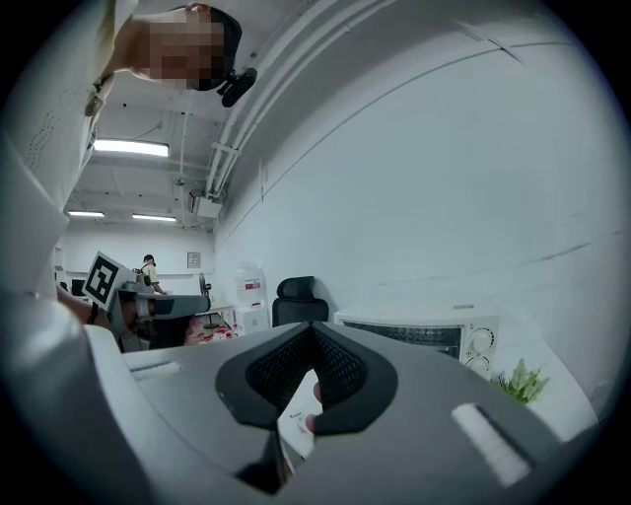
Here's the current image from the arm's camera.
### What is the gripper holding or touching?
A thin white object, seemingly between its jaws.

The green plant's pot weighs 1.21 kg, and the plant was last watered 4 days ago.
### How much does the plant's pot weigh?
1.21 kg

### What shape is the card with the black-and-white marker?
The marker card is square.

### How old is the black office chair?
I can't tell the chair's age from the photo.

### Determine whether the oven at x=413, y=334 is positioned at a distance of less than 0.8 m from the camera.
Yes

### depth of the spot at x=356, y=258
I need it in metres.
0.79 m

